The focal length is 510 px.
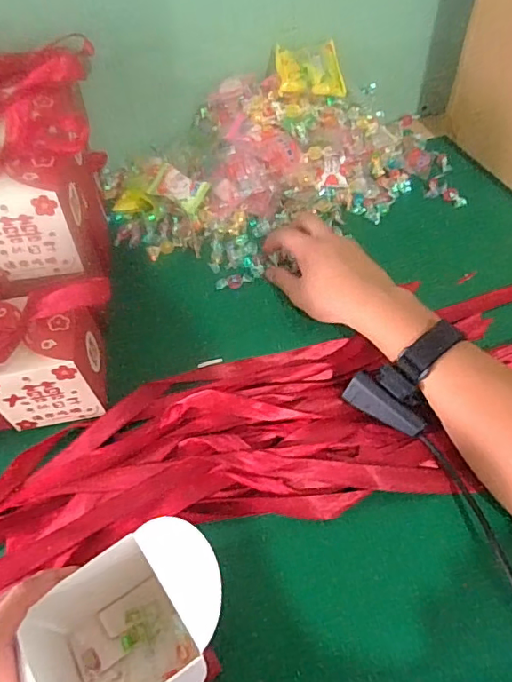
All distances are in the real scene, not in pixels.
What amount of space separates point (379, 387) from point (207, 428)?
0.476 ft

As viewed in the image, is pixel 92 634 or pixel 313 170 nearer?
pixel 92 634

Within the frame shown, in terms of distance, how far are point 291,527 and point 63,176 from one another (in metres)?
0.347

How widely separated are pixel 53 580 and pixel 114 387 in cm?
19.8

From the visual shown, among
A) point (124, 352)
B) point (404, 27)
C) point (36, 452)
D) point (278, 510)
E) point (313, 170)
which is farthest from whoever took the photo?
point (404, 27)

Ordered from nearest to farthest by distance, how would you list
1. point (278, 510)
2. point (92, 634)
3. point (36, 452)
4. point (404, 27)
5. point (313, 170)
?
point (92, 634)
point (278, 510)
point (36, 452)
point (313, 170)
point (404, 27)

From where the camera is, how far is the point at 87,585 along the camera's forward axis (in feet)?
1.092

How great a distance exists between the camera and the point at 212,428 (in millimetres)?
418

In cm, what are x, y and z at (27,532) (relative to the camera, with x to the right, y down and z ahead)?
(-18.1, 15.2, 40.4)

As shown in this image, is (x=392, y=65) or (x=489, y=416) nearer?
(x=489, y=416)

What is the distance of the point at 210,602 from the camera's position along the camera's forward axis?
11.00 inches

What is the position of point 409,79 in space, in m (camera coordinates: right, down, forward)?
(0.208, -0.355, 0.692)

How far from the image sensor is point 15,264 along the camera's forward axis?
17.16 inches

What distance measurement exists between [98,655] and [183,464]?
0.140 metres

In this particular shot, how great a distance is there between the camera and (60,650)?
325 mm

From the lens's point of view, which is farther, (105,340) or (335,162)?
(335,162)

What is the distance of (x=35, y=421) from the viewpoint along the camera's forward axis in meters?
0.445

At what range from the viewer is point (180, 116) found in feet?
2.090

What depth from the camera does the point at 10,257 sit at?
0.429m

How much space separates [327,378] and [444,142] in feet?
1.309

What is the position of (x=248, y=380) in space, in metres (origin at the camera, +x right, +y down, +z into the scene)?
(-0.007, 0.036, 0.465)

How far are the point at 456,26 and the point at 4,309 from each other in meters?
0.632

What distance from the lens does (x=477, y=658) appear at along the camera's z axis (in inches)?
15.03
